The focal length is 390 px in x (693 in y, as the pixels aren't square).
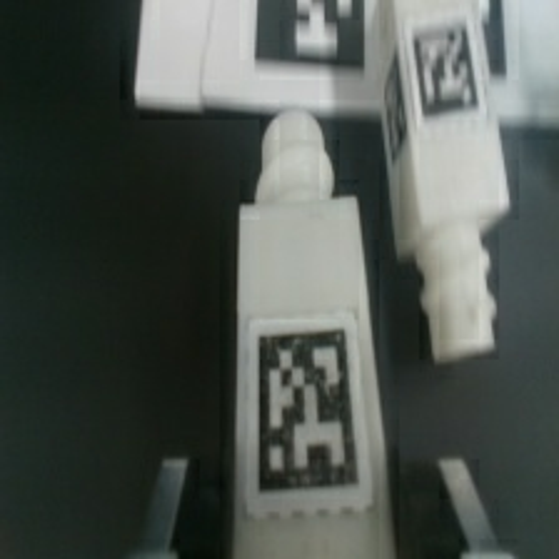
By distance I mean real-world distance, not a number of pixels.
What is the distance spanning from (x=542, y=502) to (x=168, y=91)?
0.587 ft

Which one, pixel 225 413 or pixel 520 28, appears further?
pixel 520 28

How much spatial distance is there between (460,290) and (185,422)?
4.14 inches

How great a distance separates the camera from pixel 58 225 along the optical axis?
168 millimetres

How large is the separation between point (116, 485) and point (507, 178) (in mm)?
174

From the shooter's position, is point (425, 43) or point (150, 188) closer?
point (425, 43)

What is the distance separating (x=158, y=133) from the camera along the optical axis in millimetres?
174

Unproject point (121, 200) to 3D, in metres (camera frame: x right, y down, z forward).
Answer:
(-0.070, -0.018, 0.169)

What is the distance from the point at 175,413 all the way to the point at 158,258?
0.037m

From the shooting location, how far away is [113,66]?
179 millimetres

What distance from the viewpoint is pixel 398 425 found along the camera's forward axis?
154 mm

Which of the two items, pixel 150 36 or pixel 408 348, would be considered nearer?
pixel 408 348

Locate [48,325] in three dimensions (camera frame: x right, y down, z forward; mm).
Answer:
(-96, 12, 162)

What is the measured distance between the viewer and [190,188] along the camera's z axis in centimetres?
17.0

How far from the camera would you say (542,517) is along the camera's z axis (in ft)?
0.485

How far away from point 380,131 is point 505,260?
0.059 metres

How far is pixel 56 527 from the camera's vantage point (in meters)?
0.151

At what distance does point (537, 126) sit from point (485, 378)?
0.068 meters

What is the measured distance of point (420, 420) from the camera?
0.154 metres

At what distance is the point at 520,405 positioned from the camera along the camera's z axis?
0.154m

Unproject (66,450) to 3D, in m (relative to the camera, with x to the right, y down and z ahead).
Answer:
(-0.085, 0.039, 0.155)
